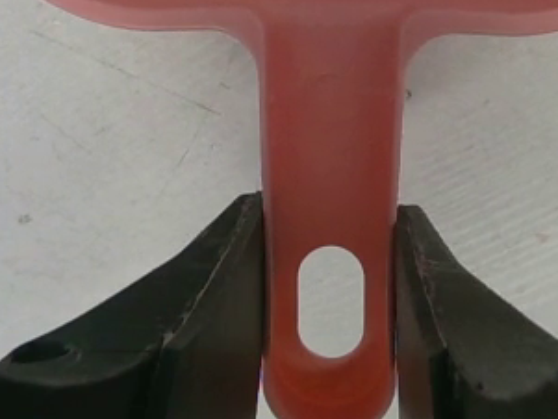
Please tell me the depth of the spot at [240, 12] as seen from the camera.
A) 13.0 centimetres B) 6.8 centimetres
A

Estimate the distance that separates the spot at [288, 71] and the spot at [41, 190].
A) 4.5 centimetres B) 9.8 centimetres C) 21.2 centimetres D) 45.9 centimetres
B

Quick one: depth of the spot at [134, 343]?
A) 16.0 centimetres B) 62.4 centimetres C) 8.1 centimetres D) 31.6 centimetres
C

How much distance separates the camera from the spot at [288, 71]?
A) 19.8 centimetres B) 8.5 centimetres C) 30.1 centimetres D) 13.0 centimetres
D

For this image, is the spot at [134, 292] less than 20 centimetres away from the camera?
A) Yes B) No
A

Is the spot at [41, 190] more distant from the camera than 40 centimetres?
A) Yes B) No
B

